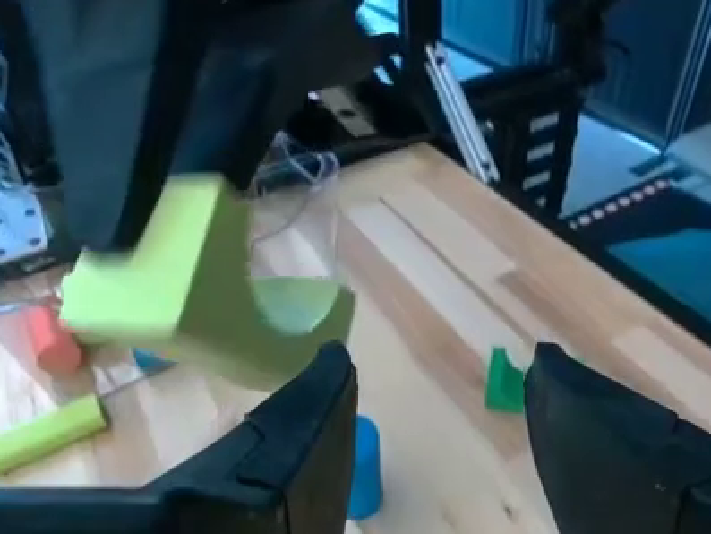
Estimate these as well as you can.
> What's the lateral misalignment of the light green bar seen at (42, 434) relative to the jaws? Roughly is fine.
For the light green bar seen at (42, 434): 9 inches left.
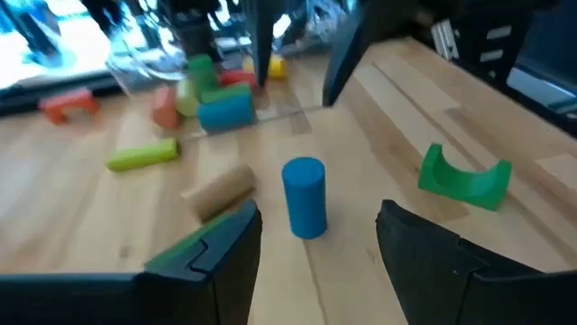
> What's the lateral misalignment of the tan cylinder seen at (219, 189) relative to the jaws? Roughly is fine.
For the tan cylinder seen at (219, 189): 3 inches left.
